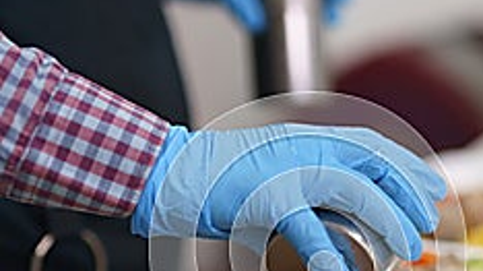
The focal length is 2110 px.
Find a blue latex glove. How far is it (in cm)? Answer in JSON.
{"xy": [290, 191], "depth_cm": 107.5}
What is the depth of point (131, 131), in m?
1.091
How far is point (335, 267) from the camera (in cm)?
106.1
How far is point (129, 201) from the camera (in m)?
1.101
